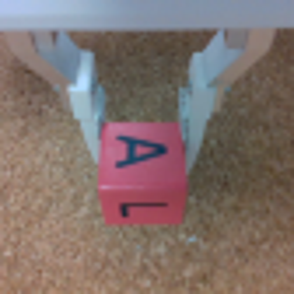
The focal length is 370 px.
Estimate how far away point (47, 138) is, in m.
0.236
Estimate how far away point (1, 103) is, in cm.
25.0
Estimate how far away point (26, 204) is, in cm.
21.8
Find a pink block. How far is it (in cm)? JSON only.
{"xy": [141, 180], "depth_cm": 15.6}
